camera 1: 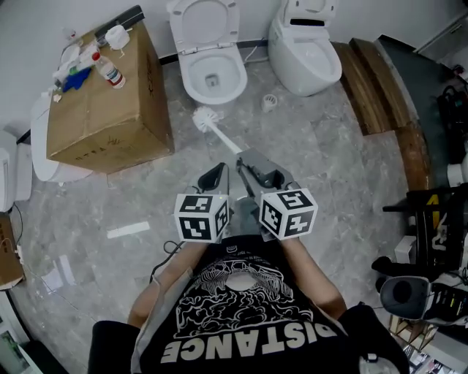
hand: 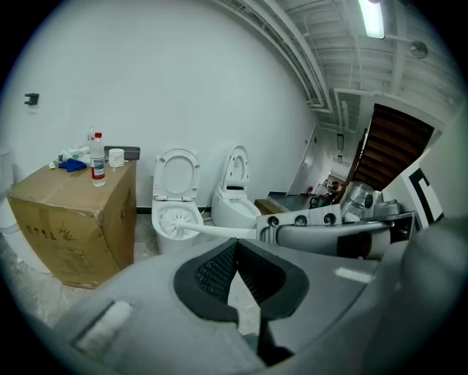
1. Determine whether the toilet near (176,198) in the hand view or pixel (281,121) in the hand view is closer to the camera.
The toilet near (176,198) in the hand view.
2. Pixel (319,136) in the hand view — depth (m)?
It's 2.72 m away.
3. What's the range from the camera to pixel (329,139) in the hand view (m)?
About 3.27 m from the camera.
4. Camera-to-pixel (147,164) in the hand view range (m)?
Looks like 0.86 m.
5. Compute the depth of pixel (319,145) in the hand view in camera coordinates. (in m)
Pixel (319,145) in the hand view sits about 3.00 m away.
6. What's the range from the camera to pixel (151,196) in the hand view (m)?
1.00 m, roughly.
